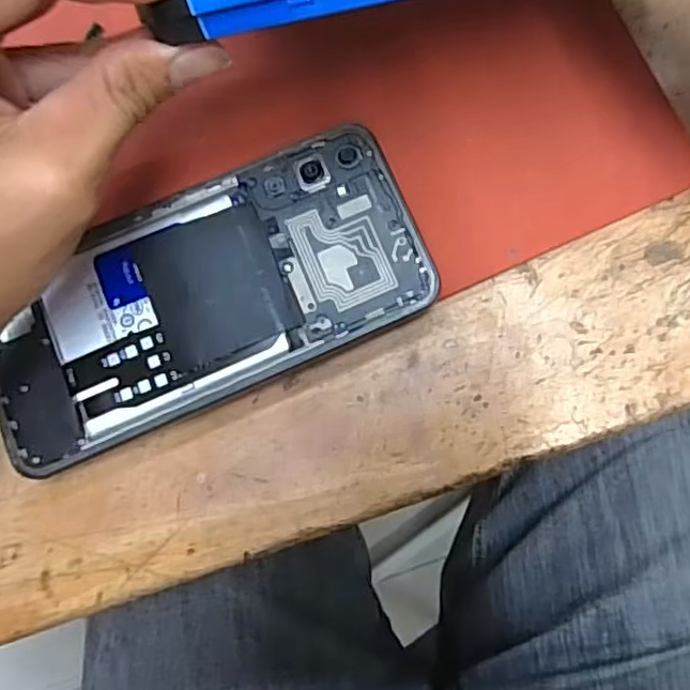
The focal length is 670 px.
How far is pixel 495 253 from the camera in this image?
0.809ft

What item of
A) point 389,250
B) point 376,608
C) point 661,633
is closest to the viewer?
point 389,250

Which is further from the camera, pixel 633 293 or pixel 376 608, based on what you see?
pixel 376 608

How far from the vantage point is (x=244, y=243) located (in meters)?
0.248

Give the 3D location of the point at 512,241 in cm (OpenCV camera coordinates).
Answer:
(6.4, -4.0, 24.6)

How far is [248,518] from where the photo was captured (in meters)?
0.255

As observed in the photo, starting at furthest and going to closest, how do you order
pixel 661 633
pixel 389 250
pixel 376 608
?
pixel 376 608 > pixel 661 633 > pixel 389 250

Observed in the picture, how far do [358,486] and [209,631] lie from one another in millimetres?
140

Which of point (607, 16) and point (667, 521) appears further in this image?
point (667, 521)

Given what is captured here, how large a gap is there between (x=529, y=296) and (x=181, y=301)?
12.8 cm

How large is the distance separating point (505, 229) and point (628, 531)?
235 mm

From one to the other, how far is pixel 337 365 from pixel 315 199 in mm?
63

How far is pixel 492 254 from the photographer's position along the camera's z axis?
0.247m

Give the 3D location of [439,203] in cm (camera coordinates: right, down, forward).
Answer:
(3.6, -5.5, 25.1)

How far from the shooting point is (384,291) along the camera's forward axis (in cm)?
24.1

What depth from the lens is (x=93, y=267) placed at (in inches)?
9.89

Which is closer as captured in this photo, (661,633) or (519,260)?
(519,260)

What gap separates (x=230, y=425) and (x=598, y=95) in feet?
0.617

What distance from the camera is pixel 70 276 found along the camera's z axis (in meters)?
0.249

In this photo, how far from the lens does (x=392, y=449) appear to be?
0.251 metres

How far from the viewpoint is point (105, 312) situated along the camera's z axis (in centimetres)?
25.0

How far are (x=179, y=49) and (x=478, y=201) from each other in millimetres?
122

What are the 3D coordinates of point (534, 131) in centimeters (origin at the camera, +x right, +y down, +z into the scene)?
(7.4, -8.4, 24.7)
